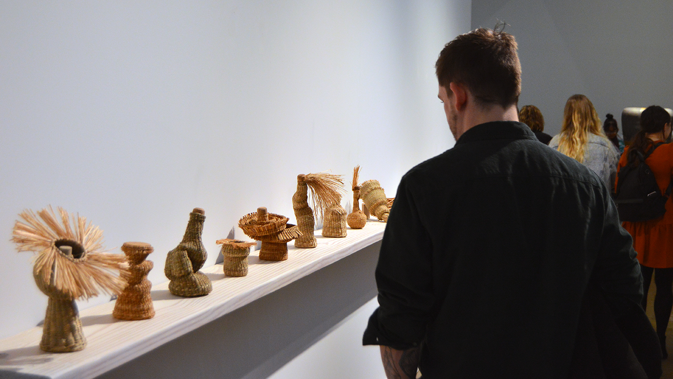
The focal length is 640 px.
which of the tall narrow woven basket located at (136, 284) and the bottle-shaped woven basket located at (67, 271) does the camera see from farther away
Looks like the tall narrow woven basket.
How far is the woman with dark hair located at (534, 122) from me, looking through this camera?
Somewhere near 13.1 ft.
What's the distance to the jacket collar located at (497, 132) from the camera position?
I'd estimate 4.4 ft.
